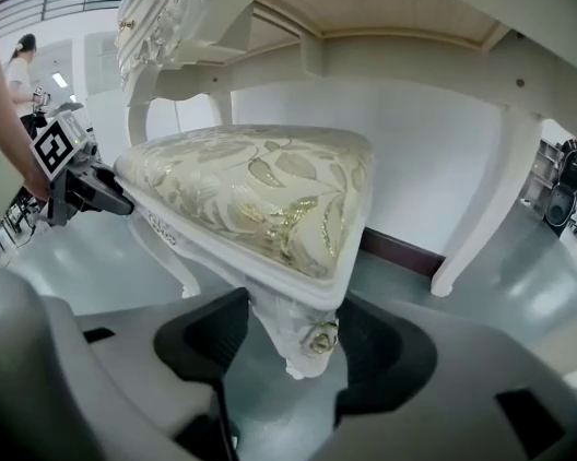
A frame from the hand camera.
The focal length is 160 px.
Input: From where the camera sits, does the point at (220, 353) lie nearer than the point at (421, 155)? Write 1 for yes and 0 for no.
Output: 1
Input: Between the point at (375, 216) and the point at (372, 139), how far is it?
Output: about 266 mm
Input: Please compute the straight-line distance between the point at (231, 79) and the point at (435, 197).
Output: about 820 mm
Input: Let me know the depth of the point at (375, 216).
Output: about 539 mm
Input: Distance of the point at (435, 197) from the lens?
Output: about 377 mm
